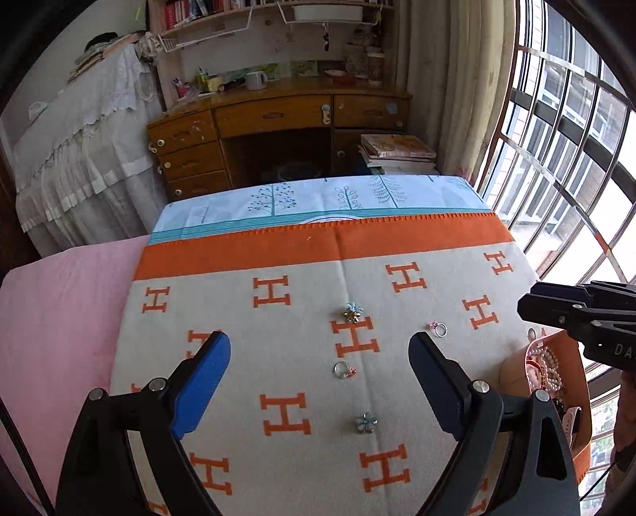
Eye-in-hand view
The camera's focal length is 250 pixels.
depth of the point at (189, 195)
Give it in cm.
around 110.7cm
Please identify which of the pink stone @ (439, 328) and the wooden desk @ (278, 115) is nearest the camera.
the pink stone
Give me the range from the camera to the point at (256, 139). Give it in cm.
around 111.8cm
Work out how far the red stone @ (344, 370) is from the camera's viewpoint. Give it in cm.
around 23.7cm
Tell me the distance between the camera and the H-patterned blanket @ (278, 357). Give it in cm.
around 24.8cm
Which object lies further away from the lens, the point at (226, 346) or the point at (277, 147)?
the point at (277, 147)
